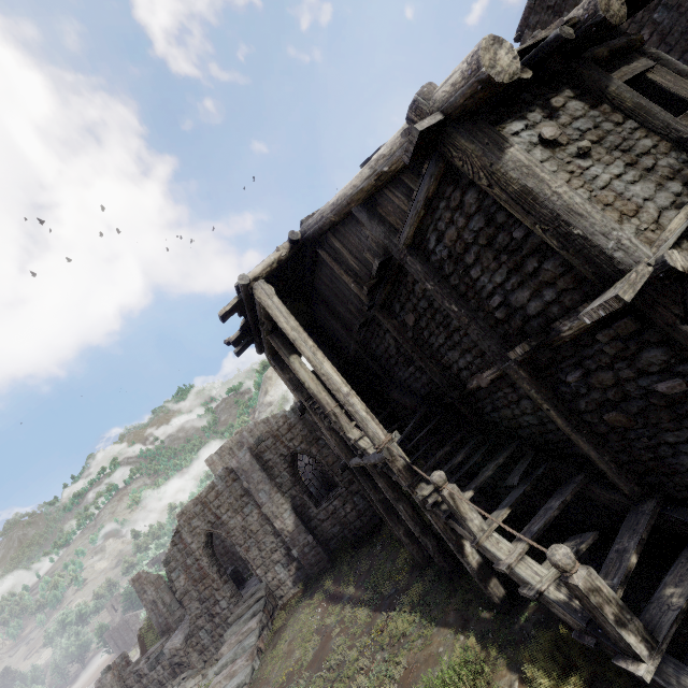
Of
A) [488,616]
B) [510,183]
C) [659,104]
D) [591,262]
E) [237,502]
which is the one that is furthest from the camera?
[237,502]

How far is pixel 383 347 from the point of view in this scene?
390 inches

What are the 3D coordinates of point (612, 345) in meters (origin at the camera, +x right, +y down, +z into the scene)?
(3.33, 0.02, 4.28)

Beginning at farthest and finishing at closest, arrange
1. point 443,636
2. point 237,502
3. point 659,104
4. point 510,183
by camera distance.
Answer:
point 237,502 > point 443,636 > point 659,104 > point 510,183

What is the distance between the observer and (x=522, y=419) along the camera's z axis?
6.62m

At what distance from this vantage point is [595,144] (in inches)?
180

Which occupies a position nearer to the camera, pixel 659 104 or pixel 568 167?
pixel 568 167

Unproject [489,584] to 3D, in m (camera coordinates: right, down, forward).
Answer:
(2.90, 4.79, 6.86)

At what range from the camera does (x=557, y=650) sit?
521cm

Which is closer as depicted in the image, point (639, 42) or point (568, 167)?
point (568, 167)

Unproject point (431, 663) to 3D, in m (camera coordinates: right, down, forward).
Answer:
(1.81, 6.59, 7.09)

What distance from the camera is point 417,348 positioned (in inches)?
327

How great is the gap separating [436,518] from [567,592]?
8.97 feet

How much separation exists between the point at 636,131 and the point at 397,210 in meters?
3.47

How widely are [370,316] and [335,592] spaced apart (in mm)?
13008

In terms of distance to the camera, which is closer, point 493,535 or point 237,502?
point 493,535

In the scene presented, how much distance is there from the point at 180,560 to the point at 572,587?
21.5 metres

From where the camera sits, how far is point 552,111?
4.80m

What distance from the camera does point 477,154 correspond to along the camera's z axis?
4219mm

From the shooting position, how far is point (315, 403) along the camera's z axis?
11984 millimetres

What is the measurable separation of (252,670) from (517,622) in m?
13.4

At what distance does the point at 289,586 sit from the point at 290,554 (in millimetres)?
1583

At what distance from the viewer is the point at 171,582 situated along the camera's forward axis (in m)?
26.6
